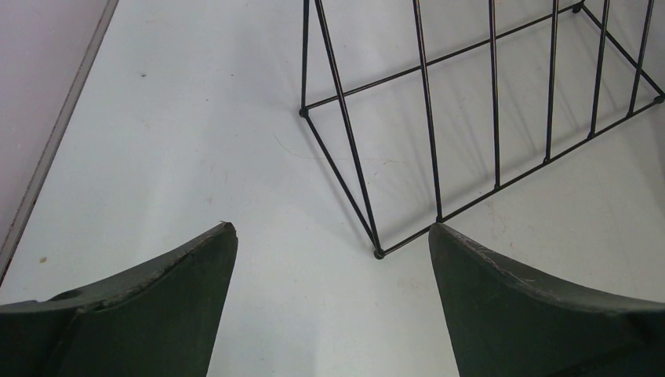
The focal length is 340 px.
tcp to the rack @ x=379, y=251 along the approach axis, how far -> 9.9 cm
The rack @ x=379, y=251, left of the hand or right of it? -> right
